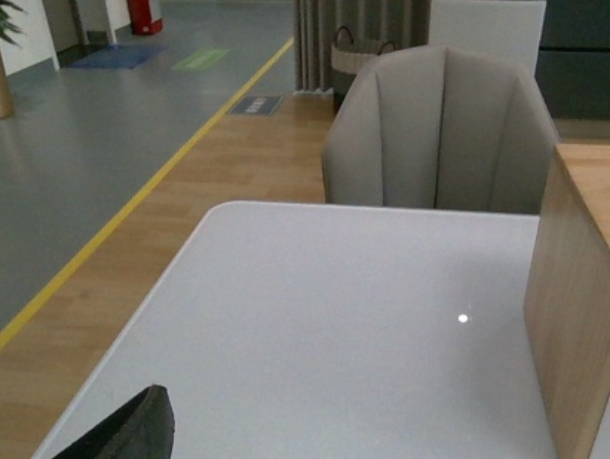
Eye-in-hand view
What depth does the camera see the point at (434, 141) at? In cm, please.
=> 106.3
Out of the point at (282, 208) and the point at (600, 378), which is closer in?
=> point at (600, 378)
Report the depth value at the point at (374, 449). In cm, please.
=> 53.0
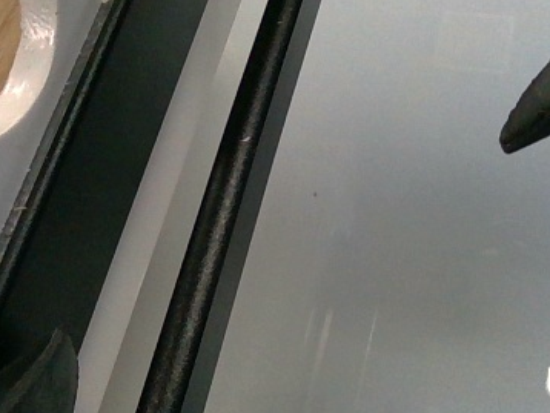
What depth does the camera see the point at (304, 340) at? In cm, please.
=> 26.6
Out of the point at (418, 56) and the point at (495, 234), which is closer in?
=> point at (495, 234)
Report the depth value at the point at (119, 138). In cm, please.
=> 11.6
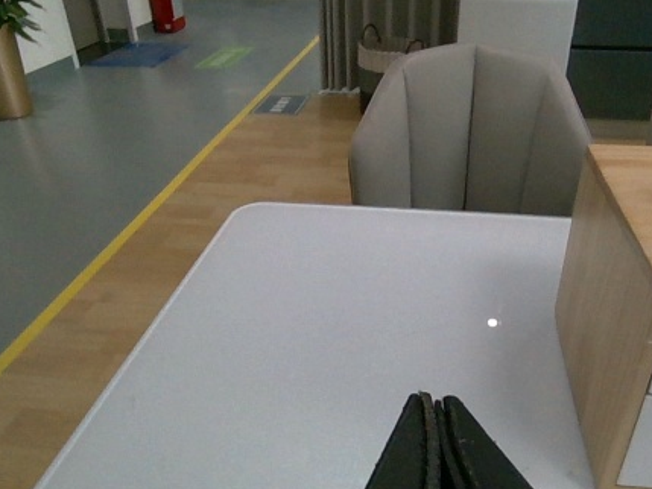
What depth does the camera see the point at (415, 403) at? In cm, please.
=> 9.3
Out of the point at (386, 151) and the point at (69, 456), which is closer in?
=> point at (69, 456)
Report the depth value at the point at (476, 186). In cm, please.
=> 108.7
